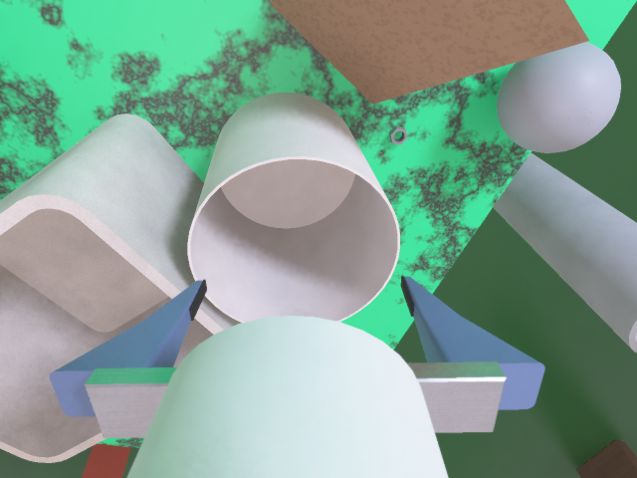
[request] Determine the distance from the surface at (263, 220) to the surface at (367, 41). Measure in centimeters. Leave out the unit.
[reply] 12.7
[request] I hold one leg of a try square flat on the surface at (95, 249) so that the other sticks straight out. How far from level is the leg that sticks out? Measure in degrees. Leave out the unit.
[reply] 90
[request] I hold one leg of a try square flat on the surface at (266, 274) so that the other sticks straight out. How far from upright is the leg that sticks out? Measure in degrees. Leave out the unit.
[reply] 90
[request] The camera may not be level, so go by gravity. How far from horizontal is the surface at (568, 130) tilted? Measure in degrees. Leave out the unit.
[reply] 23
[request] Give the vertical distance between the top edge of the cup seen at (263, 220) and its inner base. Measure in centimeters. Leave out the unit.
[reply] 9.4
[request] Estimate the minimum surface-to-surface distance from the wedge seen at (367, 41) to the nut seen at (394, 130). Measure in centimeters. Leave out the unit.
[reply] 2.0
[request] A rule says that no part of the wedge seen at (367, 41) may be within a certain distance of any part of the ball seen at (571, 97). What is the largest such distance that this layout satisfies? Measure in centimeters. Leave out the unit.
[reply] 3.6
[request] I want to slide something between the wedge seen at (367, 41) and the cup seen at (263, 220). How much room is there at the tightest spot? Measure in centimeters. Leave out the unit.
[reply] 1.7
